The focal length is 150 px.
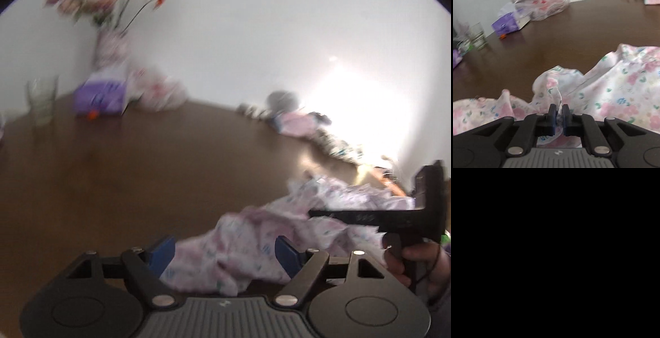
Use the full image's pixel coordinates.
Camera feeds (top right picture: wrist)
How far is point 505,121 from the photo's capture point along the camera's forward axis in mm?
85

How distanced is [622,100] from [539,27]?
1.370 ft

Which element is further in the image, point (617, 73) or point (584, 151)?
point (617, 73)

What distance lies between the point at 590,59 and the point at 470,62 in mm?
490

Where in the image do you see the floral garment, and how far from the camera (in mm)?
[648,84], 148 mm

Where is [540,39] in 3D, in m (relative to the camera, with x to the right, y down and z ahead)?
(-0.044, -0.121, 0.390)

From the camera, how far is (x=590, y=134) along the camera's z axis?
7.1cm

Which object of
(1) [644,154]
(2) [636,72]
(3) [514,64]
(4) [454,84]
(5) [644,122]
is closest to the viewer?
(1) [644,154]

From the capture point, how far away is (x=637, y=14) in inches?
12.24

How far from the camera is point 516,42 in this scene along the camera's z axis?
0.451m

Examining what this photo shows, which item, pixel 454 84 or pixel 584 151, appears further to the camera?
pixel 454 84

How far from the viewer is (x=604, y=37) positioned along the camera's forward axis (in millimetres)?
281

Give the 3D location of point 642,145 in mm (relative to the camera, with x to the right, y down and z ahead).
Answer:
(39, 29, 56)

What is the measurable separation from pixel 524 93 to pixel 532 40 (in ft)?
0.730

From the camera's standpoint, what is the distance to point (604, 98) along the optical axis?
0.154 metres

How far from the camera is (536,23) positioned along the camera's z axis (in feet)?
1.737

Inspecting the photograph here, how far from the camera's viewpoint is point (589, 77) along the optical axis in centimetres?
18.2

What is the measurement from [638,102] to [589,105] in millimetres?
55
